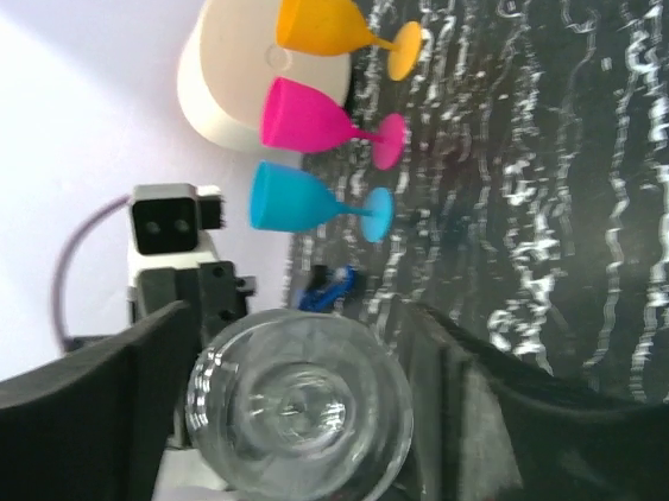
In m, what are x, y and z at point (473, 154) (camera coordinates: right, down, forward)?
(0.139, -0.095, 0.471)

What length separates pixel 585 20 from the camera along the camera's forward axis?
14.63 inches

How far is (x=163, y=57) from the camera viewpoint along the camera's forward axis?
0.844 m

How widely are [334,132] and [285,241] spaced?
0.418 m

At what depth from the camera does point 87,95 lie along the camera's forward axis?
0.798m

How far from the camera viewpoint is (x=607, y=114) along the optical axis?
0.343 metres

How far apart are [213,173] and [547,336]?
69.5 centimetres

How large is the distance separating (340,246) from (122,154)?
43.5cm

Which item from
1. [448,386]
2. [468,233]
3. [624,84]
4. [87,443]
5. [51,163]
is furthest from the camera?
[51,163]

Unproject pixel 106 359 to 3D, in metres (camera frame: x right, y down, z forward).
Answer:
(-0.045, 0.021, 0.090)

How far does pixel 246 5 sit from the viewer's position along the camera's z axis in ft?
2.157

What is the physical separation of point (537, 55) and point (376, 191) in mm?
273

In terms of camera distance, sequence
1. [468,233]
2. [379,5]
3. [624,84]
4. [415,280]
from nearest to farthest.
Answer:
[624,84] < [468,233] < [415,280] < [379,5]

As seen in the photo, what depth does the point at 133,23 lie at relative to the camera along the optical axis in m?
0.820

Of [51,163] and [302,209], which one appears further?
[51,163]

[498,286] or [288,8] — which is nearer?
[498,286]

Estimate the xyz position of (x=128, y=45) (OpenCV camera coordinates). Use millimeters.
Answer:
(-366, -365, 819)

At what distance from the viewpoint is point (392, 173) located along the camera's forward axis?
60.8 cm

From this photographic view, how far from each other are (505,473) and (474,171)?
427mm

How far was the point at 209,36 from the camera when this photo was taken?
63.8cm

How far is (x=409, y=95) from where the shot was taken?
0.596 m

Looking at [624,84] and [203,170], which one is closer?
[624,84]

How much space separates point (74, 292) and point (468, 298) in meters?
0.688
